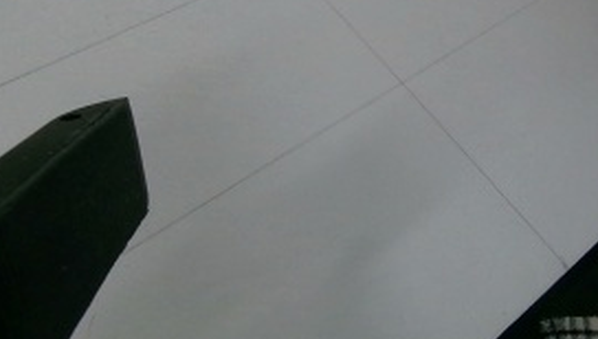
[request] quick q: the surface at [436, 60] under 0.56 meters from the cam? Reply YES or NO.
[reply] YES
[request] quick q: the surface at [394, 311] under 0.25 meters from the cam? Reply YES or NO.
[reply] YES
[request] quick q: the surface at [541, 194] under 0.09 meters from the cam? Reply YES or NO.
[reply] NO
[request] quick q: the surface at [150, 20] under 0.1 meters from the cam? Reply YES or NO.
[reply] NO
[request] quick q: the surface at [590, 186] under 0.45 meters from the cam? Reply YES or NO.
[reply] YES
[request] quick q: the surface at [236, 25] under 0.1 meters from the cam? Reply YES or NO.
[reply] NO
